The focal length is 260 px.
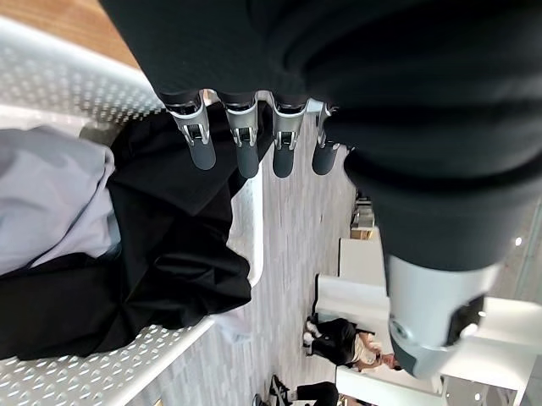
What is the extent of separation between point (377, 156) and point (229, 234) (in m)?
0.407

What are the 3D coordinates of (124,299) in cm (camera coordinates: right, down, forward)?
(-18.3, 9.7, 31.9)

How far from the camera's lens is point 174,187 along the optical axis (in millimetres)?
329

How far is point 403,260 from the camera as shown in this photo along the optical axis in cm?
7.8

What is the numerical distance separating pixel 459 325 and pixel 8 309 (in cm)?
32.8

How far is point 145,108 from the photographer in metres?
0.320

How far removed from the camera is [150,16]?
61 mm

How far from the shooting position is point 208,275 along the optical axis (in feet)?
1.190

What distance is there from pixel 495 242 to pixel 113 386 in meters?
0.365

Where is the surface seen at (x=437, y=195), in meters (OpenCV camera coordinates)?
(0.034, -0.005, 0.057)

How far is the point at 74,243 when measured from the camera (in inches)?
9.94

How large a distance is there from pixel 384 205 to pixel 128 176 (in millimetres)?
297

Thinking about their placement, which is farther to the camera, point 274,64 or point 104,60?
point 104,60

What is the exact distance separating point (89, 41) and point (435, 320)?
0.501 m

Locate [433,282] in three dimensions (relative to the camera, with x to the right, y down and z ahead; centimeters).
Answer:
(4.5, 1.9, 7.7)

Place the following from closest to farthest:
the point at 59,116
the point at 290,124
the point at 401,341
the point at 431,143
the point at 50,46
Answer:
the point at 431,143
the point at 401,341
the point at 290,124
the point at 50,46
the point at 59,116

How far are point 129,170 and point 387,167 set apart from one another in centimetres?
30.2

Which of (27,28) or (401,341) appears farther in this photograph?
(27,28)

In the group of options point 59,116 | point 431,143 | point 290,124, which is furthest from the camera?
point 59,116

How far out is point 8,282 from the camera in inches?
8.80

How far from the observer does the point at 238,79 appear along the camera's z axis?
0.252 feet

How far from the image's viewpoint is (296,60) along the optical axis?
0.061m
